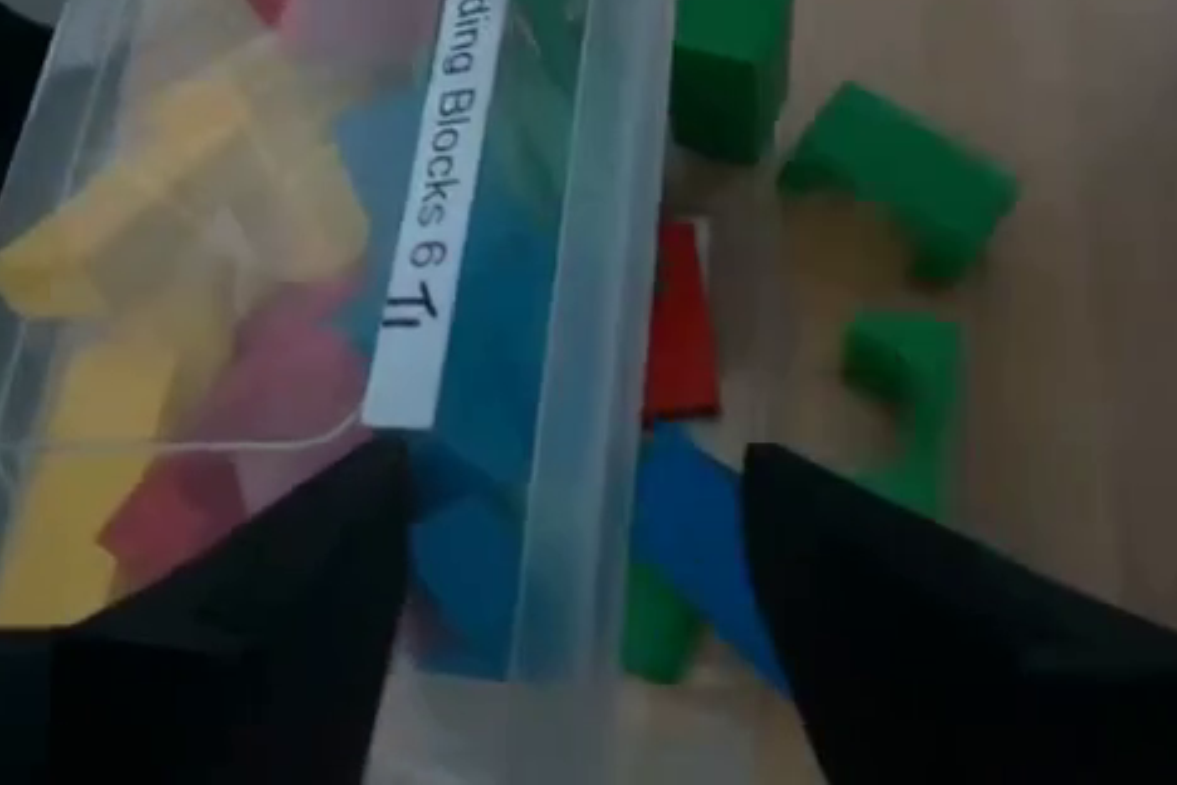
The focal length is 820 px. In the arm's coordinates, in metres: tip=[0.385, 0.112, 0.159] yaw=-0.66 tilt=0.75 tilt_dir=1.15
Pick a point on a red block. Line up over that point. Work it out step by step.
Red block: pixel (680, 371)
Where the gripper would land: (634, 561)
Offset right in the image ≈ 0.016 m
Offset up in the image ≈ 0.053 m
Image right, in the arm's axes = (cos(yaw), sin(yaw)) = (cos(-0.66), sin(-0.66)) = (0.790, -0.613)
Image up, in the arm's axes = (-sin(yaw), cos(yaw)) = (0.613, 0.790)
Move = offset right × image right + offset up × image up = 0.016 × (0.790, -0.613) + 0.053 × (0.613, 0.790) = (0.045, 0.032) m
New position = tip + move = (0.385, 0.112) + (0.045, 0.032) = (0.430, 0.144) m
Length of the move = √(0.045² + 0.032²) = 0.055 m
Lined up already (within 0.02 m)? 0.055 ≥ 0.02, so no
